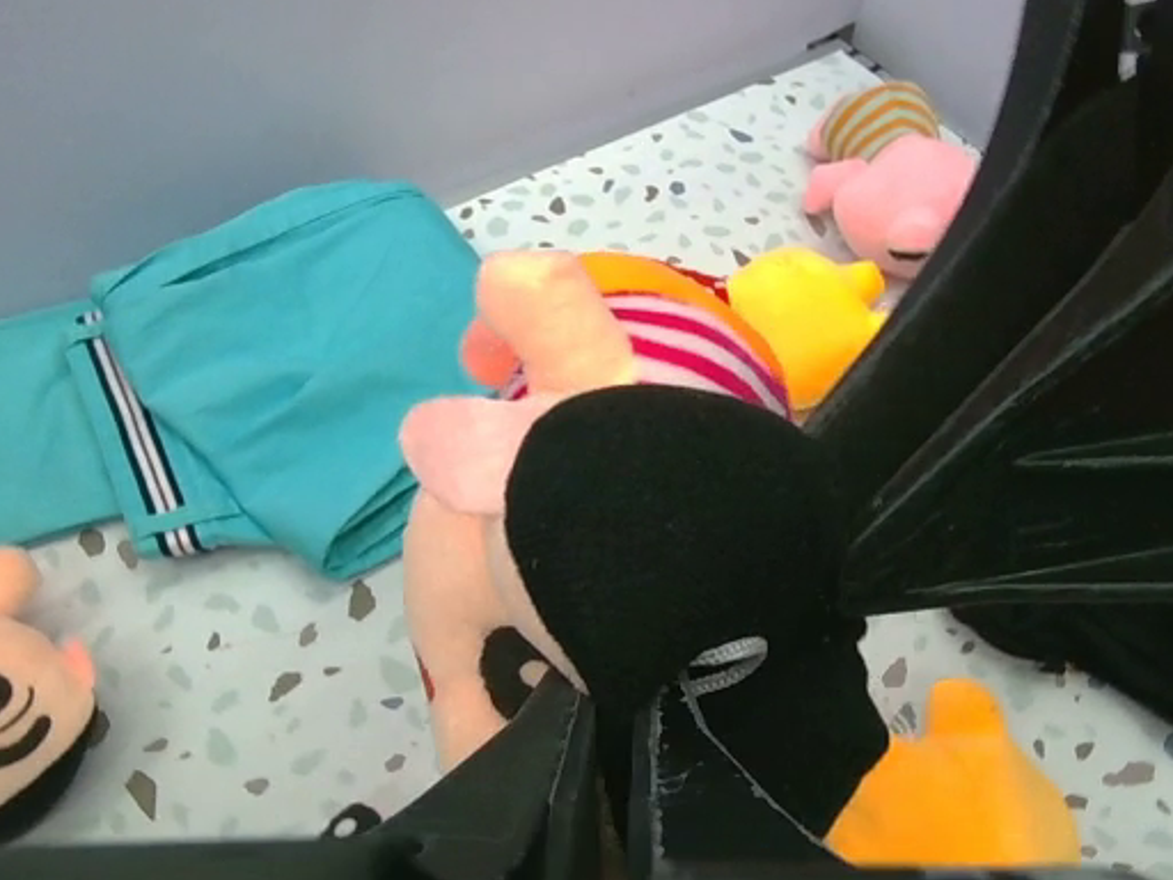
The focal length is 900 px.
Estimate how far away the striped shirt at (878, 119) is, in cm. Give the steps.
True size: about 8.3 cm
Edges: (823, 139), (930, 102)
Size in pixels = sqrt((930 - 823)^2 + (139 - 102)^2) = 113 px
Distance = focal length * true size / size in pixels = 900 * 8.3 / 113 = 66.1 cm
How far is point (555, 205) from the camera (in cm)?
67.4
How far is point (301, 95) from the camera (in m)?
0.564
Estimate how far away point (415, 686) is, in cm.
46.7
